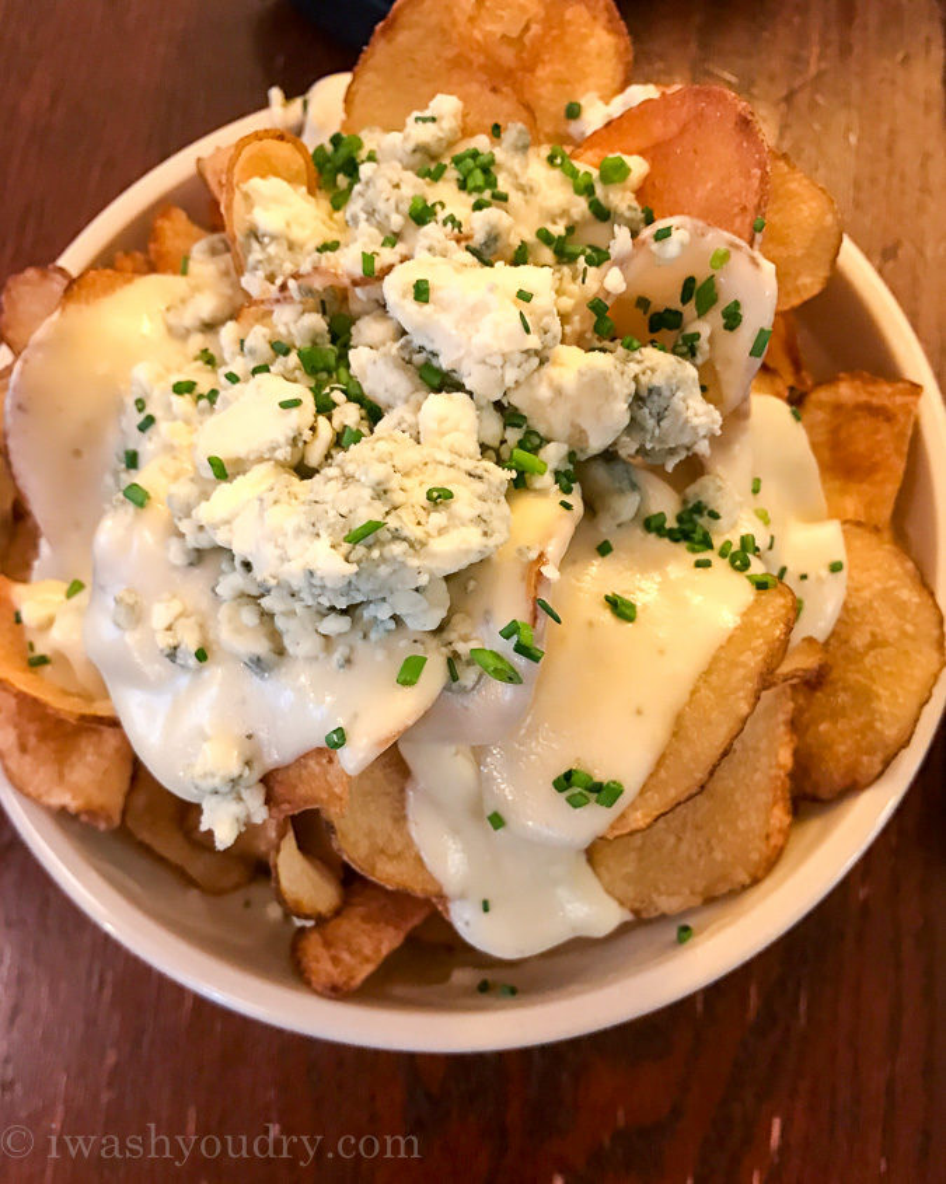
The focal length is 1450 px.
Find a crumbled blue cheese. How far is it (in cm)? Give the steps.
Location: (478, 318)
Edge pixels: (384, 285), (555, 345)
Size in the image = √((555 − 384)² + (345 − 285)²) = 181 px
True size ≈ 2.9 cm
Depth = focal length × true size / size in the image = 1450 × 2.9 / 181 = 23.2 cm
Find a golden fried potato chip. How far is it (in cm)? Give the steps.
Location: (714, 709)
Edge pixels: (615, 835), (789, 592)
Size in the image = √((789 − 615)² + (835 − 592)²) = 299 px
True size ≈ 5.2 cm
Depth = focal length × true size / size in the image = 1450 × 5.2 / 299 = 25.2 cm
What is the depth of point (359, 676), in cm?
23.7
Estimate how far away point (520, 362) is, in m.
0.231
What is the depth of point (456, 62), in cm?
27.7
